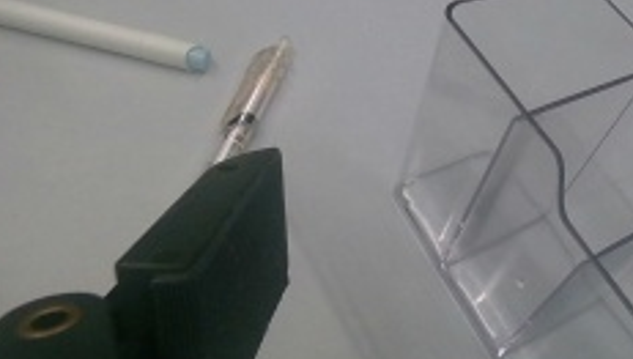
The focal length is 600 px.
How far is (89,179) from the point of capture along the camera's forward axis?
250mm

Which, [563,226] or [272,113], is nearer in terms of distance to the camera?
[563,226]

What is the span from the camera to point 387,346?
0.22m

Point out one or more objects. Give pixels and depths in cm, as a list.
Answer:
- organizer [560,231]: 15.8 cm

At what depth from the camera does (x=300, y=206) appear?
25.1 centimetres

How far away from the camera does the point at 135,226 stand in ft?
0.79

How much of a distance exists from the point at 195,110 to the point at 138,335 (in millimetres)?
218

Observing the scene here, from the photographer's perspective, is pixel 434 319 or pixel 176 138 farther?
pixel 176 138

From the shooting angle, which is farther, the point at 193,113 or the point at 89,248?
the point at 193,113

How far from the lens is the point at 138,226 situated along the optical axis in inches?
9.48

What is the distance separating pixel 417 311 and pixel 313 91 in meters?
0.12

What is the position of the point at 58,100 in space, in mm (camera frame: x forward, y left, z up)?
(270, 107, 34)

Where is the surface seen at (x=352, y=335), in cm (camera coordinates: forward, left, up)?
(22.2, -1.4, -5.7)

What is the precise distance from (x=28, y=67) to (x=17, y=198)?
0.222ft

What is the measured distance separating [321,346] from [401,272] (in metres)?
0.04

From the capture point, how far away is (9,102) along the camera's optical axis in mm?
268

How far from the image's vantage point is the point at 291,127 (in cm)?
27.3

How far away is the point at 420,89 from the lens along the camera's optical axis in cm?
29.5
